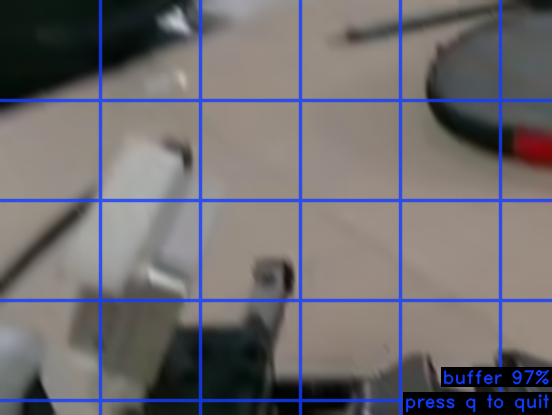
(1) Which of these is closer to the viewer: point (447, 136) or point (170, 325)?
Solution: point (170, 325)
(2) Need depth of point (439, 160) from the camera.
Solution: about 49.4 centimeters
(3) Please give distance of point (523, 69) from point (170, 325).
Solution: about 37.9 centimeters
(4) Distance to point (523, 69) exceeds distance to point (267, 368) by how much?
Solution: about 28.3 centimeters
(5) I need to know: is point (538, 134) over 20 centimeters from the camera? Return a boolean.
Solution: true
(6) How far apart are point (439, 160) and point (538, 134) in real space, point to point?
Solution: about 5.9 centimeters
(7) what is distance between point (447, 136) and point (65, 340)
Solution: about 34.3 centimeters
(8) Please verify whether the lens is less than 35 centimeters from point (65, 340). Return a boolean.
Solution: true
